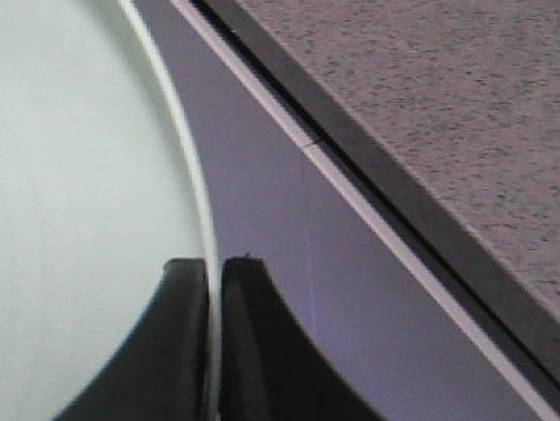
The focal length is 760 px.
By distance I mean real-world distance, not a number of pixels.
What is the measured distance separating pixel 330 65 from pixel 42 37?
0.37 metres

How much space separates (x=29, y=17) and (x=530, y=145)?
1.120 ft

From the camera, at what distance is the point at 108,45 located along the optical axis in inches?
5.35

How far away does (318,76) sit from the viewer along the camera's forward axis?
0.49m

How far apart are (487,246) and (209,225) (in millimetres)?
276

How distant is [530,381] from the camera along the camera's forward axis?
1.287 ft

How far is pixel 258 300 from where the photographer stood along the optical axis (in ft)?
0.33

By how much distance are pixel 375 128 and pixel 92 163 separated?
0.32m

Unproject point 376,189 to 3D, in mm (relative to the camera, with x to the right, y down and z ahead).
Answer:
(61, -14, 488)

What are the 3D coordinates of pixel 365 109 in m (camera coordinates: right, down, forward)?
(0.052, -0.061, 0.459)

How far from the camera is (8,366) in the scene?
0.474 feet

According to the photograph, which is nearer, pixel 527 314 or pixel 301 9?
pixel 527 314

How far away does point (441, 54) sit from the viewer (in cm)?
49.3

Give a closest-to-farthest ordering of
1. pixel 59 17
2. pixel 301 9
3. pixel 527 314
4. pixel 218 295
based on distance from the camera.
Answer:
1. pixel 218 295
2. pixel 59 17
3. pixel 527 314
4. pixel 301 9

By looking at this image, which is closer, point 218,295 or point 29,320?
point 218,295

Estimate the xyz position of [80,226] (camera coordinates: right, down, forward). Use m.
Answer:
(-0.037, 0.003, 0.140)

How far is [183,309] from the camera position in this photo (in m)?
0.10

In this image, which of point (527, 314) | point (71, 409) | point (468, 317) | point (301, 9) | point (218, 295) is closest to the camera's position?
point (71, 409)

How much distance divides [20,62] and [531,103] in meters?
0.37

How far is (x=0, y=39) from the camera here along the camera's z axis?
0.461ft

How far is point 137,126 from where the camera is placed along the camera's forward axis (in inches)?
5.39

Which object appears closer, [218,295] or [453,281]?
[218,295]

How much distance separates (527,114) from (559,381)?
6.09 inches
